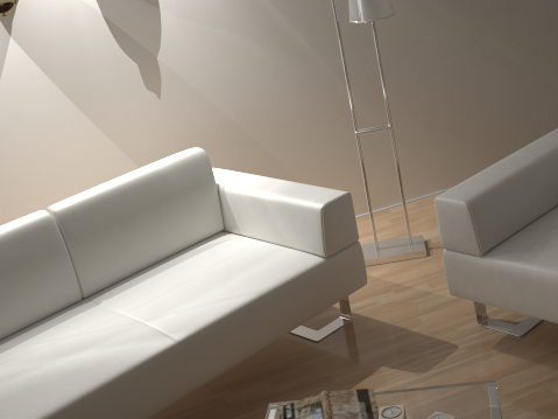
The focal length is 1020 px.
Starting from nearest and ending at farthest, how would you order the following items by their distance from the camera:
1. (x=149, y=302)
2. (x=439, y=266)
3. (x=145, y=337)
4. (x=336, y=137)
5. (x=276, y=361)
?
1. (x=145, y=337)
2. (x=149, y=302)
3. (x=276, y=361)
4. (x=439, y=266)
5. (x=336, y=137)

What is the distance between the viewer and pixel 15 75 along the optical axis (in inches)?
182

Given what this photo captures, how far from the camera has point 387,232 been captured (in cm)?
505

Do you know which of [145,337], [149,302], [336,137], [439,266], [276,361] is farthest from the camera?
[336,137]

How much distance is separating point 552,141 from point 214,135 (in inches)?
66.1

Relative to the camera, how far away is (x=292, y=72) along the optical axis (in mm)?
4995

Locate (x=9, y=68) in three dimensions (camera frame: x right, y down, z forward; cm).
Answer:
(-121, -63, 461)

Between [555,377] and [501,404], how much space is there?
23 cm

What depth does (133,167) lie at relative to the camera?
4.90 meters

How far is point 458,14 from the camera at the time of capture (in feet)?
16.9

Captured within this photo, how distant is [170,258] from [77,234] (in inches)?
16.4

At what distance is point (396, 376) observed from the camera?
12.5ft

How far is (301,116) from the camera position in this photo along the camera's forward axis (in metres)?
5.07

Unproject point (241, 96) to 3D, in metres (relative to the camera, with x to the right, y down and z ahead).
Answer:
(-0.18, -0.54, 4.95)

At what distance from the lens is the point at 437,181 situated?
5.39 m

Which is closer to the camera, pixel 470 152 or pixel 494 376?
pixel 494 376

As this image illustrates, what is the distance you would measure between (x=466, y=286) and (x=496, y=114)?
1.83m

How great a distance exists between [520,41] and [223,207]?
1.98m

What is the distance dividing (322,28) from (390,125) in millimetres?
705

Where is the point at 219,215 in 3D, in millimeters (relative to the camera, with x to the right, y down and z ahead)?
(-247, 20, 4348)

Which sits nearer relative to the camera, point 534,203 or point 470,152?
point 534,203

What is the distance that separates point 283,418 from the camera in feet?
10.4

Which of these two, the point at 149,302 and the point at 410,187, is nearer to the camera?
the point at 149,302
